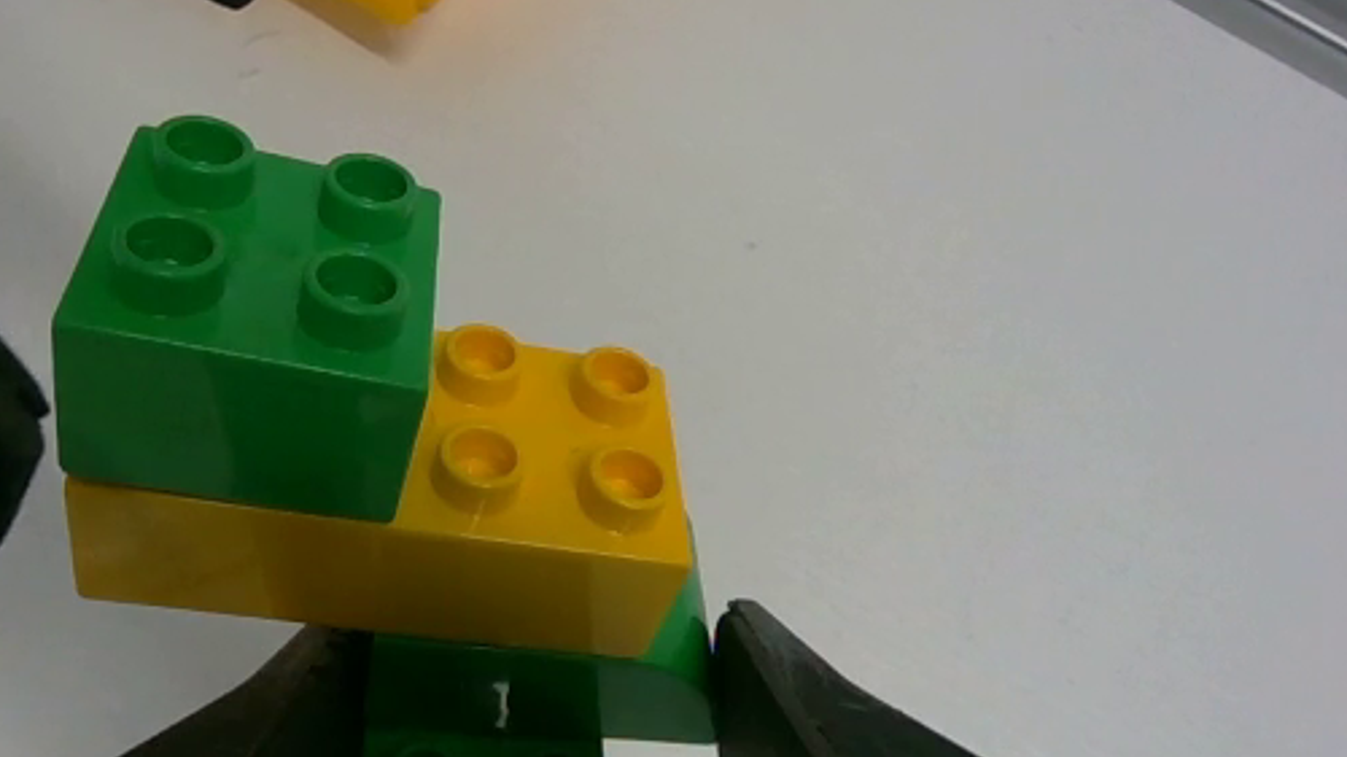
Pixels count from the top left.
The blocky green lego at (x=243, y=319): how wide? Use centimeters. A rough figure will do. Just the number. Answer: 3
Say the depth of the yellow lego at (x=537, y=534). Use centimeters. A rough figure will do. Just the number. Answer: 11
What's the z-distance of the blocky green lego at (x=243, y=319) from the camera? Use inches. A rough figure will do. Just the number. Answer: 4
